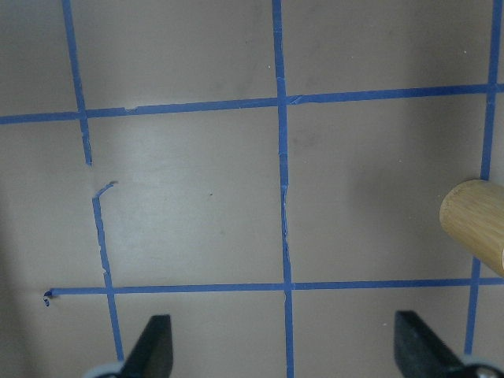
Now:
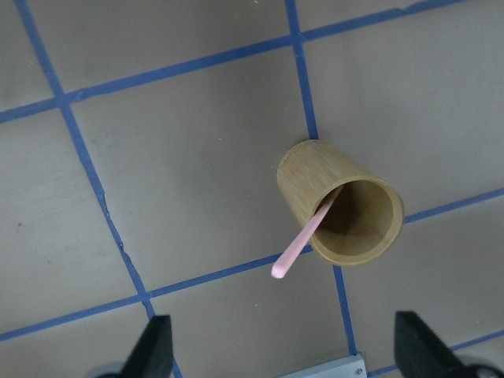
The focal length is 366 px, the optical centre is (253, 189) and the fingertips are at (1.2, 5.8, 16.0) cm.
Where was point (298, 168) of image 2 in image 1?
[481, 199]
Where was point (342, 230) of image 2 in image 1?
out of view
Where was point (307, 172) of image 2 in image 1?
[497, 203]
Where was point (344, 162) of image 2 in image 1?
out of view
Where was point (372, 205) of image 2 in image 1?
out of view
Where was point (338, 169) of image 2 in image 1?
out of view
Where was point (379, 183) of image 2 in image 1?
out of view
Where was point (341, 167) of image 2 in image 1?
out of view
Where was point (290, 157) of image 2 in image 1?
[465, 190]
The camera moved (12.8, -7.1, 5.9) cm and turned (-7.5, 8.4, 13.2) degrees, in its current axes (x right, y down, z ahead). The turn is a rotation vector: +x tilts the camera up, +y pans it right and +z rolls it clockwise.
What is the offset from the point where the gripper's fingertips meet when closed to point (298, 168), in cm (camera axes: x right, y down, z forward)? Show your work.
Same point in image 1: (481, 199)
Lens distortion: small
Corrected for the turn = (481, 199) rotated by (7.5, -8.4, -13.2) degrees = (406, 109)
Parallax in x = 406 - 298 = 108 px
Pixels from centre = 406 - 253 = 153 px
Depth = (focal length * move right - pixels from centre * move ahead) / parallax = (366 * 12.8 - 153 * 5.9) / 108 = (4684.8 - 902.7) / 108 = 3782.1 / 108 = 35.0 cm
Right of the camera = (x - centre x) * depth / focal length = (298 - 253) * 35.0 / 366 = 4.3 cm
Down from the camera = (y - centre y) * depth / focal length = (168 - 189) * 35.0 / 366 = -2.0 cm
Offset = (right, down, depth) - fingertips = (4.3, -2.0, 35.0) - (1.2, 5.8, 16.0) = (3.1, -7.8, 19.0) cm
Would the fingertips close on that exact spot? no
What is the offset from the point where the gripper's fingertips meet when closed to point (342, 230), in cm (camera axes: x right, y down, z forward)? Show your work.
Same point in image 1: out of view, so can't triangulate
Estimated depth ~ 35.9 cm
Right of the camera = (x - centre x) * depth / focal length = (342 - 253) * 35.9 / 366 = 8.7 cm
Down from the camera = (y - centre y) * depth / focal length = (230 - 189) * 35.9 / 366 = 4.0 cm
Offset = (right, down, depth) - fingertips = (8.7, 4.0, 35.9) - (1.2, 5.8, 16.0) = (7.5, -1.8, 19.9) cm
Would the fingertips close on that exact spot? no
